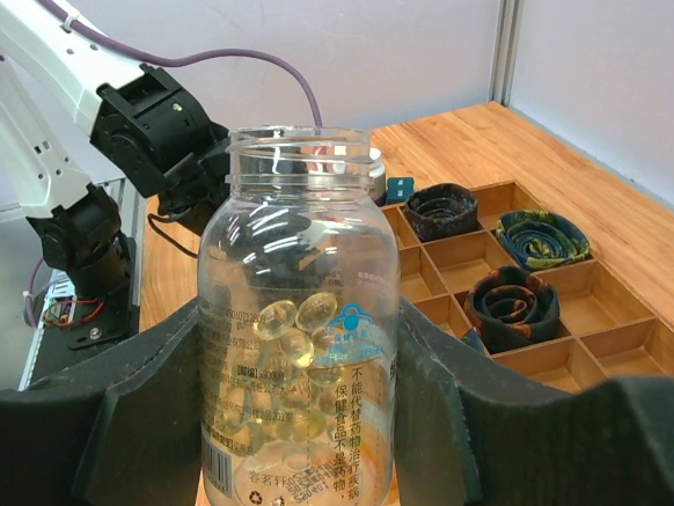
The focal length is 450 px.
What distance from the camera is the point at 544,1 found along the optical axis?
29.83 inches

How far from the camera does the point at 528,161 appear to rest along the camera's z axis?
0.738 meters

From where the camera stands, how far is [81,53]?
328 mm

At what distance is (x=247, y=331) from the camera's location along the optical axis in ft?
0.323

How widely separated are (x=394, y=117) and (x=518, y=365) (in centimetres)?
61.5

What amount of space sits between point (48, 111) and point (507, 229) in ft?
2.382

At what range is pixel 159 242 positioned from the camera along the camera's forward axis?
2.182ft

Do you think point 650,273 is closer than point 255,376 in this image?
No

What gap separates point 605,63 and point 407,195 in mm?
365

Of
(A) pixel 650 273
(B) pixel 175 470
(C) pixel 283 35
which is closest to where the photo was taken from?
(B) pixel 175 470

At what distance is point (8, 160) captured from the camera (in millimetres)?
443

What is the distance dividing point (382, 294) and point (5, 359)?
0.582 meters

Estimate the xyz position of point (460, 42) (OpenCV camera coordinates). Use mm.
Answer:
(236, -403, 853)

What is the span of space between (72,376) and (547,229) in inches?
21.36

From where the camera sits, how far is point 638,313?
1.467 ft

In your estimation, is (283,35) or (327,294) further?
(283,35)

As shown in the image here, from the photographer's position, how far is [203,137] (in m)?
0.344

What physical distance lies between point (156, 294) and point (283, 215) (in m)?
0.532

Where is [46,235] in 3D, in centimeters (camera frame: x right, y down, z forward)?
(-32.3, -1.9, 48.7)

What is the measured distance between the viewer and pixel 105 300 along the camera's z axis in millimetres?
565

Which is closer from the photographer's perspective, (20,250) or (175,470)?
(175,470)

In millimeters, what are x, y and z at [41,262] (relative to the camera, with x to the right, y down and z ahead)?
(-438, 14, 647)

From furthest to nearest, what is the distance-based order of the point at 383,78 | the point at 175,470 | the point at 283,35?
the point at 383,78
the point at 283,35
the point at 175,470
